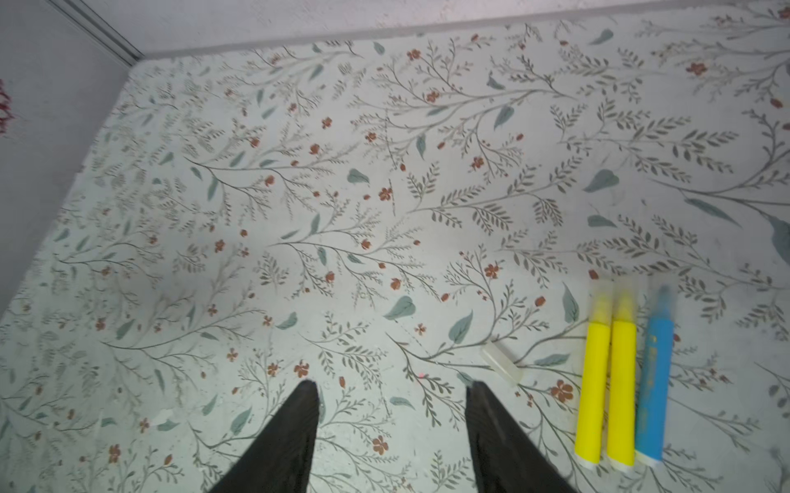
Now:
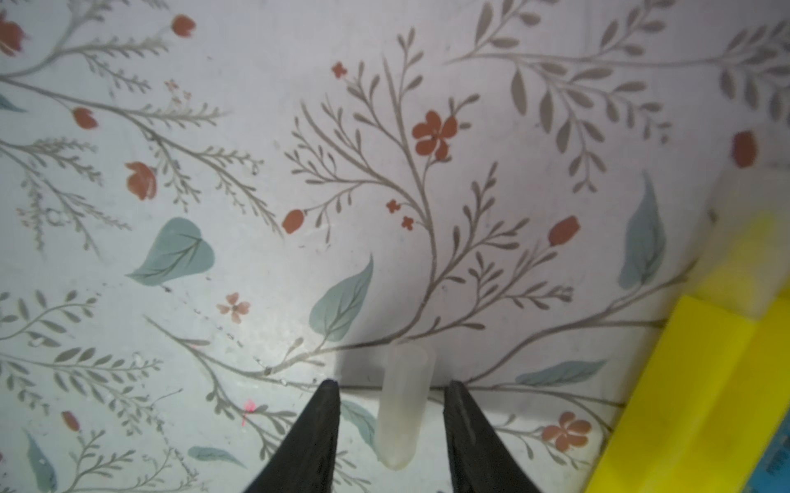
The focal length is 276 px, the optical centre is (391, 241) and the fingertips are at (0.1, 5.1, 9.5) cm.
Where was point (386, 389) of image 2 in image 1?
[479, 366]
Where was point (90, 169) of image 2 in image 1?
[379, 280]
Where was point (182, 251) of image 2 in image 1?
[404, 307]
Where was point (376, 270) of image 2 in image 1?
[474, 314]
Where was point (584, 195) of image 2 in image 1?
[544, 289]
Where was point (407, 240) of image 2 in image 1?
[484, 304]
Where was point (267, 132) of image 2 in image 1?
[438, 269]
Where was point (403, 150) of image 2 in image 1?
[481, 275]
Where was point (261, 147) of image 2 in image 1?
[435, 274]
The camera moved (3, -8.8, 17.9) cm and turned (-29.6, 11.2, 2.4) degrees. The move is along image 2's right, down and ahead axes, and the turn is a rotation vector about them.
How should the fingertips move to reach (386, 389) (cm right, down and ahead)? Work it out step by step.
Same point in image 1: (479, 366)
Lens distortion: small
Corrected for the turn = (479, 366) rotated by (29.6, -11.2, -2.4) degrees = (418, 211)
Disparity in y = 211 − 389 = -178 px
Pixels from centre = 211 − 241 = -30 px
Depth = (focal length × move down − pixels from centre × move ahead) ÷ disparity = (276 × (-8.8) − (-30) × 17.9) ÷ (-178) = (-2428.8 − (-537)) ÷ (-178) = -1891.8 ÷ (-178) = 10.6 cm
Right of the camera ≈ -0.2 cm
Down from the camera ≈ 5.3 cm
Offset = (right, down, depth) − fingertips = (-0.2, 5.3, 10.6) − (0.1, 5.1, 9.5) = (-0.3, 0.2, 1.1) cm
If I closed now, would that point be between the fingertips? maybe
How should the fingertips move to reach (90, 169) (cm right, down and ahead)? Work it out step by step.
Same point in image 1: (379, 280)
Lens distortion: small
Corrected for the turn = (379, 280) rotated by (29.6, -11.2, -2.4) degrees = (318, 132)
Disparity in x = 318 − 90 = 228 px
Pixels from centre = 318 − 391 = -73 px
Depth = (focal length × move right − pixels from centre × move ahead) ÷ disparity = (276 × 3 − (-73) × 17.9) ÷ 228 = (828 − (-1306.7)) ÷ 228 = 2134.7 ÷ 228 = 9.4 cm
Right of the camera ≈ -10.3 cm
Down from the camera ≈ -2.3 cm
Offset = (right, down, depth) − fingertips = (-10.3, -2.3, 9.4) − (0.1, 5.1, 9.5) = (-10.4, -7.4, -0.1) cm
If I closed now, would that point be between the fingertips? no
